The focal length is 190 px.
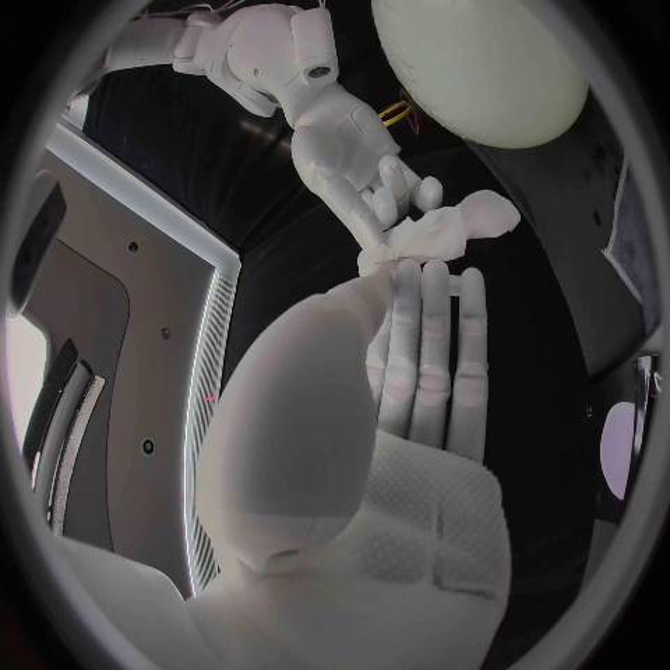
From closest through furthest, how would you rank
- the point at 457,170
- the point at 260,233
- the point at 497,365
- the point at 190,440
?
the point at 497,365
the point at 457,170
the point at 190,440
the point at 260,233

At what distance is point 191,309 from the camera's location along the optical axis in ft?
3.64

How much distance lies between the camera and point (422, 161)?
70.2cm

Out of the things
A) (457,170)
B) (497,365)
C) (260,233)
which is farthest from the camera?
(260,233)

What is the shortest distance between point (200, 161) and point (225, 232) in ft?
1.83

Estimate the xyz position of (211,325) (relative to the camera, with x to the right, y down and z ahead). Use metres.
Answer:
(-0.938, -0.062, 1.226)

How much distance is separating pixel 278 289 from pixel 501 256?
1069 millimetres

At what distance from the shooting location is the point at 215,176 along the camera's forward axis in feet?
3.04

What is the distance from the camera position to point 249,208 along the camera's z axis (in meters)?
1.19

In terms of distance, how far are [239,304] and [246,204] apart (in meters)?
0.61

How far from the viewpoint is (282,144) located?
33.74 inches

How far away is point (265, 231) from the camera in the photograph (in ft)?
4.31

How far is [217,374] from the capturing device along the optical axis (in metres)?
1.22

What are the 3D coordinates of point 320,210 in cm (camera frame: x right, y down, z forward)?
(-10.0, -59.7, 102.0)

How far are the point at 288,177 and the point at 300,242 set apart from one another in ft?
1.29

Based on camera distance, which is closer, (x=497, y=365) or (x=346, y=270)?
(x=497, y=365)

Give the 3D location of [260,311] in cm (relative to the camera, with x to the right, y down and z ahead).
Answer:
(-48.2, -12.3, 112.3)

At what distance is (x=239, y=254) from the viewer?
150.1 centimetres

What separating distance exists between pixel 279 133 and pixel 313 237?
1.794 feet

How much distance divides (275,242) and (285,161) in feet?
1.47

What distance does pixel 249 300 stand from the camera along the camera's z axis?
4.090ft

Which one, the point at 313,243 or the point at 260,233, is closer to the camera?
the point at 313,243

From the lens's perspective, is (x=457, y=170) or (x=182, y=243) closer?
(x=457, y=170)
